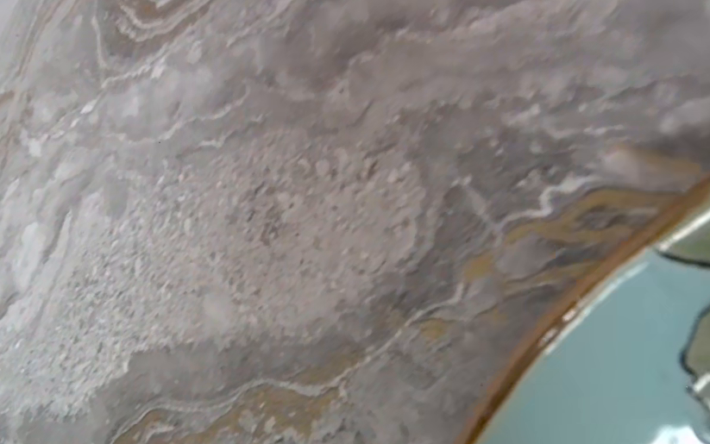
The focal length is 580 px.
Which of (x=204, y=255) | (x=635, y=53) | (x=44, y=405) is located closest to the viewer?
(x=635, y=53)

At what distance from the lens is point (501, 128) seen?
5.06 inches

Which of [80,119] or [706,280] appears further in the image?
[80,119]

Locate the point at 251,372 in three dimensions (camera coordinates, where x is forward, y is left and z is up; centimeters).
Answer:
(14.6, 2.8, -3.7)

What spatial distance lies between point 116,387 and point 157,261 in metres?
0.04

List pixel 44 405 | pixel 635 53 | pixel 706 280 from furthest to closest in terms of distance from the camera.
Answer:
pixel 44 405 → pixel 635 53 → pixel 706 280

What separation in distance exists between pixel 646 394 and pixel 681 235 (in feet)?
0.07

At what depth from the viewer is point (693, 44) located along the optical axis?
116 mm

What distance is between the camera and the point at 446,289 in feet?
0.42

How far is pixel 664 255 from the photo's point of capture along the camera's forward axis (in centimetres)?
9.3

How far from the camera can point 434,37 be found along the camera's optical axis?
0.14 m

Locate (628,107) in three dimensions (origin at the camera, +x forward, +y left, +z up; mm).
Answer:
(119, -49, 19)

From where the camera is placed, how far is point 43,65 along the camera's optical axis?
0.688 feet

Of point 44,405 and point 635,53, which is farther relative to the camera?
point 44,405

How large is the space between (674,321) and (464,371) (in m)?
0.04

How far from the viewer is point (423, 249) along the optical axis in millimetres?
131

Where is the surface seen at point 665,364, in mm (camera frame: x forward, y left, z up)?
(93, -46, -21)

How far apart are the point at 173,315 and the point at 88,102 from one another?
0.08 metres

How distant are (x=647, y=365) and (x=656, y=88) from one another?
50 mm

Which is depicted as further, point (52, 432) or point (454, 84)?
point (52, 432)

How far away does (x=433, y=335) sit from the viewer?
0.13 meters

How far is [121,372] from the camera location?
16.7cm
